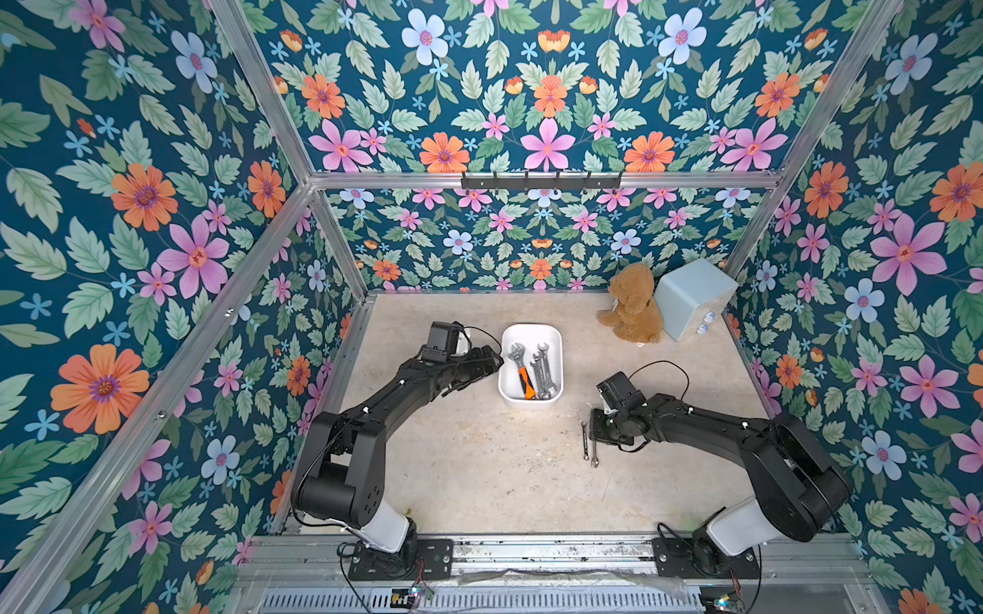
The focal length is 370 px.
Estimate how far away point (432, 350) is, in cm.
73.1
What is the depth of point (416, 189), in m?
0.986
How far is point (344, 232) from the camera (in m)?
1.091
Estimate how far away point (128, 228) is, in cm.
54.4
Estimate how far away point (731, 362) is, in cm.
106.4
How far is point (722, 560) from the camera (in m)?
0.641
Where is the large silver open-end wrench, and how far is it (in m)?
(549, 388), 0.985 m
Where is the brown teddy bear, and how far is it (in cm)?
(635, 316), 104.1 cm
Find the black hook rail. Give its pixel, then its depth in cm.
(525, 182), 94.0 cm
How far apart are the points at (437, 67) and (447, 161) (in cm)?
20.4
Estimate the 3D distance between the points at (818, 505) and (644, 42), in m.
0.832
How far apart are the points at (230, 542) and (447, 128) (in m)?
0.968
